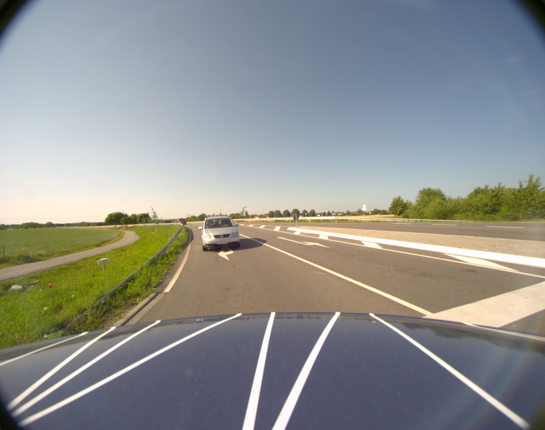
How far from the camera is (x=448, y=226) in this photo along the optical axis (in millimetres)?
14529

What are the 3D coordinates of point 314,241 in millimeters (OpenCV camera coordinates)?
(2311, 1353, 10810)

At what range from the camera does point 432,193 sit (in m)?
57.7

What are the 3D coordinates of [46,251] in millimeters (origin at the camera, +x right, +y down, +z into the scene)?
(-20877, 3119, 17602)

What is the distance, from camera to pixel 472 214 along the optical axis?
2714 cm

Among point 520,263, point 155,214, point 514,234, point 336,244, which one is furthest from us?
point 155,214

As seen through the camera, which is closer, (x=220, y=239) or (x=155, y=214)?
(x=220, y=239)

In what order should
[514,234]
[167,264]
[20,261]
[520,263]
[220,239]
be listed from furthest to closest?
[20,261] → [514,234] → [220,239] → [167,264] → [520,263]

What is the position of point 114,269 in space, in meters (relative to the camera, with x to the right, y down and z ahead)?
(-6.12, 1.99, 7.34)

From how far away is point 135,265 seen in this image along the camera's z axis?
635 cm

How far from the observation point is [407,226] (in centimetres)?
1587

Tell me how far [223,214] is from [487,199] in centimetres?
6137

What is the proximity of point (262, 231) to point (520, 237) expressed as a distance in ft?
50.5

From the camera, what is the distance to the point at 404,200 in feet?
108

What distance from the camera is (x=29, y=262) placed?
1285cm

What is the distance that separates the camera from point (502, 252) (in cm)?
593

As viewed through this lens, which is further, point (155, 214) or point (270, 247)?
point (155, 214)

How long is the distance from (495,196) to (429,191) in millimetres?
32218

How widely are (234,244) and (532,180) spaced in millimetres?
36080

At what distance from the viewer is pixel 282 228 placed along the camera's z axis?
19.9 meters

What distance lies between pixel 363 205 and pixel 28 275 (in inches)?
1463

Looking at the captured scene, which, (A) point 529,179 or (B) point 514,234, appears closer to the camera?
(B) point 514,234

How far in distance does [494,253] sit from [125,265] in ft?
41.3
